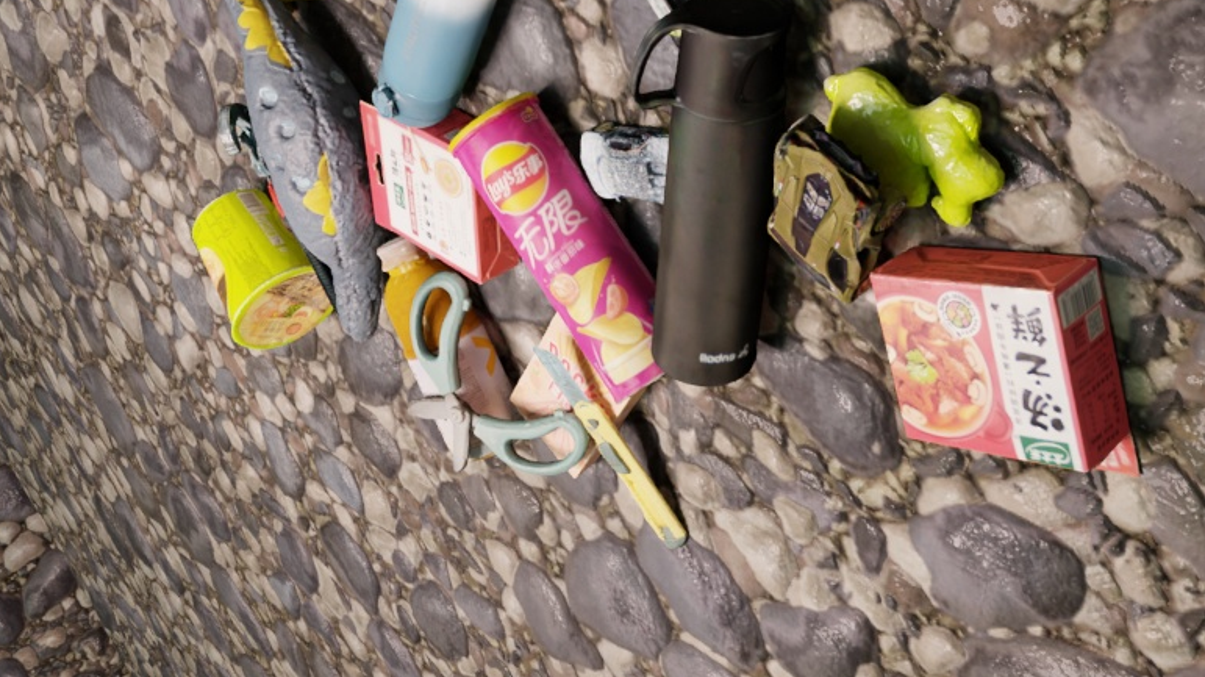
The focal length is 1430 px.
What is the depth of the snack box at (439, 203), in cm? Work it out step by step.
Opposite edges: (362, 103), (516, 266)
True span ~ 17.0 cm
Span in the image = sqrt((516 - 362)**2 + (266 - 103)**2) = 224 px
Depth = focal length * true span / span in the image = 1430 * 17.0 / 224 = 108.5 cm
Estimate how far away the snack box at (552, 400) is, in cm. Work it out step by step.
Opposite edges: (553, 315), (577, 477)
True span ~ 12.3 cm
Span in the image = sqrt((577 - 553)**2 + (477 - 315)**2) = 164 px
Depth = focal length * true span / span in the image = 1430 * 12.3 / 164 = 107.2 cm
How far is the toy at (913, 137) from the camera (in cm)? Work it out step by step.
Opposite edges: (830, 110), (1004, 183)
True span ~ 9.9 cm
Span in the image = sqrt((1004 - 830)**2 + (183 - 110)**2) = 189 px
Depth = focal length * true span / span in the image = 1430 * 9.9 / 189 = 74.9 cm
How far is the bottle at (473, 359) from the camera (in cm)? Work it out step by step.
Opposite edges: (378, 248), (466, 459)
True span ~ 18.5 cm
Span in the image = sqrt((466 - 378)**2 + (459 - 248)**2) = 229 px
Depth = focal length * true span / span in the image = 1430 * 18.5 / 229 = 115.5 cm
